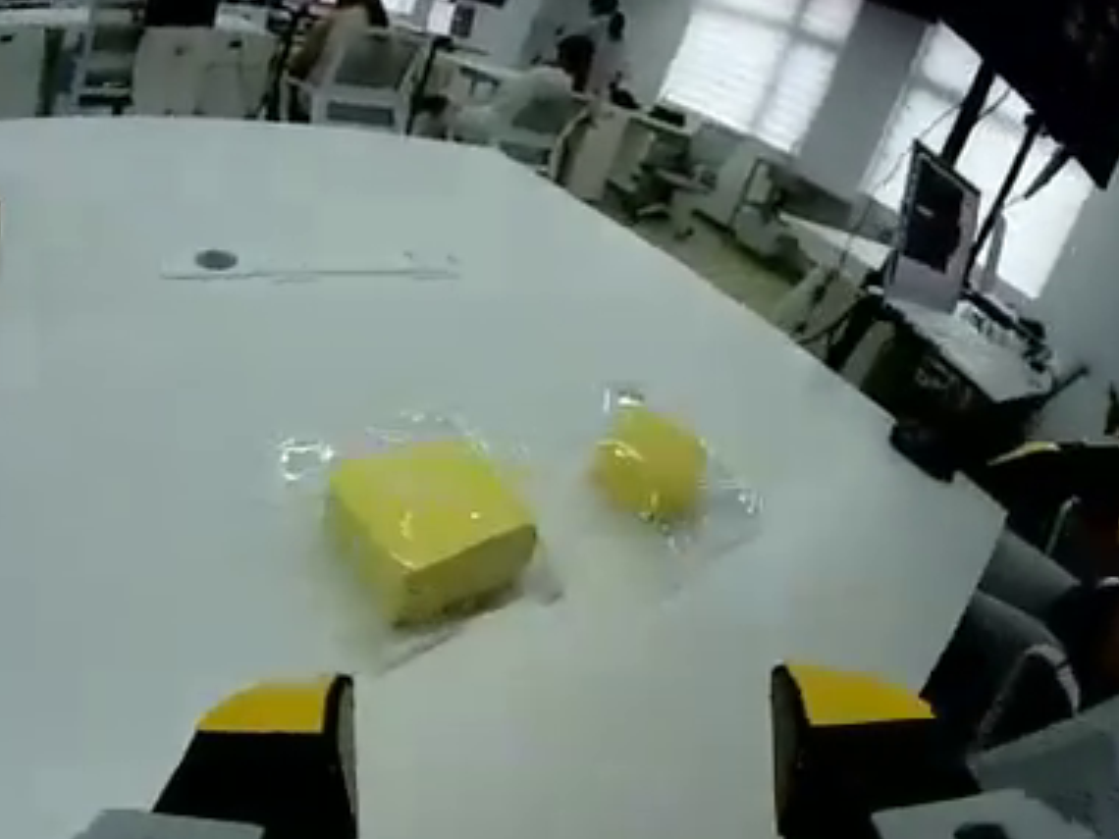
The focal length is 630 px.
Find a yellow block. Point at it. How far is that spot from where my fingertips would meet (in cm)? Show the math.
Where the fingertips would meet: at (553, 630), depth: about 12.4 cm
Yellow block: at (431, 528), depth: about 27.7 cm
Ahead = object depth - fingertip depth = 27.7 - 12.4 = 15.3 cm
Right of the fingertips: about -5.9 cm
Down from the fingertips: about 1.3 cm
Distance = sqrt(ahead^2 + right^2 + down^2) = sqrt(15.3^2 + (-5.9)^2 + 1.3^2) = 16.4 cm
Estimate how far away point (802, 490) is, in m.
0.502
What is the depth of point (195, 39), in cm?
206.1
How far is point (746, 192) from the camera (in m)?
4.792
